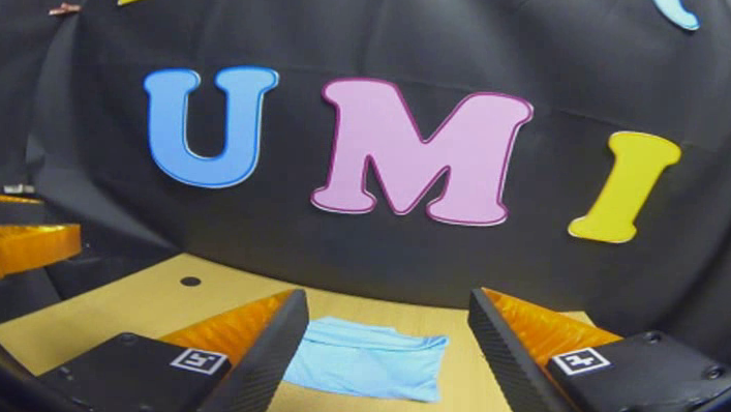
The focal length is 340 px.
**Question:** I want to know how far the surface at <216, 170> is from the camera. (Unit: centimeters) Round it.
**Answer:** ~71 centimeters

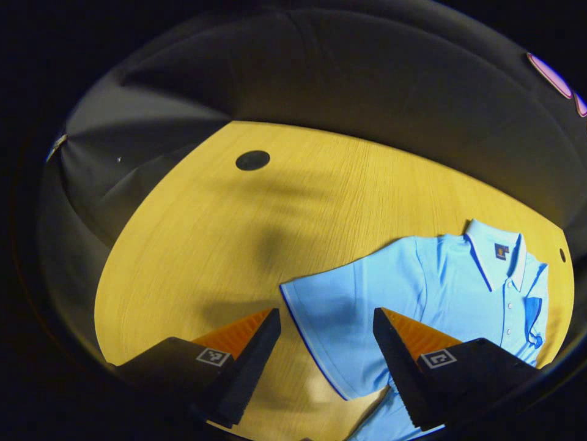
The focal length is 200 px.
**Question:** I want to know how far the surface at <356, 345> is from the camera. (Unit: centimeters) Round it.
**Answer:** ~13 centimeters

